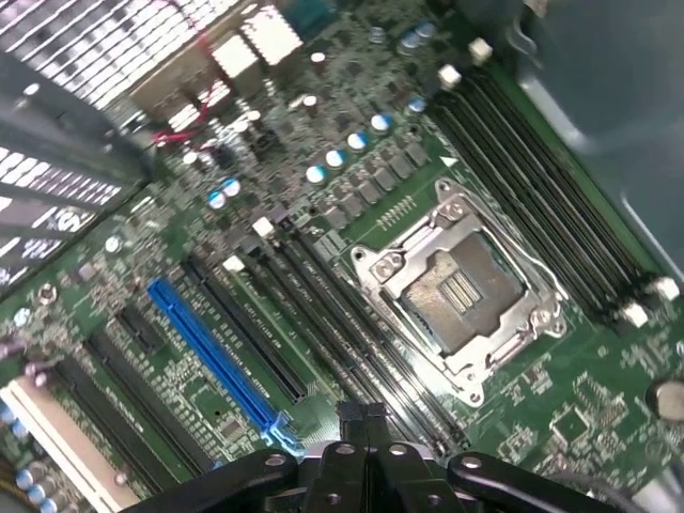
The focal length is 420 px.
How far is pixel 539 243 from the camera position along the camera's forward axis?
21.3cm

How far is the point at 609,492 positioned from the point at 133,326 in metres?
0.24

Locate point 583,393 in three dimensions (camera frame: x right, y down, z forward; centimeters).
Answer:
(12.7, 7.0, 21.9)

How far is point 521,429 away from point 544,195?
4.80 inches

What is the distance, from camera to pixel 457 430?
21.5cm

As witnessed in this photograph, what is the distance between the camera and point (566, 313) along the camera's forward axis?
0.22m

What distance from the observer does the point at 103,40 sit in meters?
0.14

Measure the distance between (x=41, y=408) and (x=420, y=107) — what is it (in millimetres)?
234

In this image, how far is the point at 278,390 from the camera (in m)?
0.21

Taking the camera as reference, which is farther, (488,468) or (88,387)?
(88,387)

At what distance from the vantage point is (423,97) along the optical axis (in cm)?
21.0

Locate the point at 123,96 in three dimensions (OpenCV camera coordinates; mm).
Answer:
(-92, -69, 176)

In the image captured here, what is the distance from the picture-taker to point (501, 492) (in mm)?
85

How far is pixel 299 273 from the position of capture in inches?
8.24

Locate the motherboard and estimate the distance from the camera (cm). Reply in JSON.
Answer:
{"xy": [556, 418], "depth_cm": 21.8}

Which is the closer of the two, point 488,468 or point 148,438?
point 488,468

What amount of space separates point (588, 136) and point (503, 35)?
65 millimetres
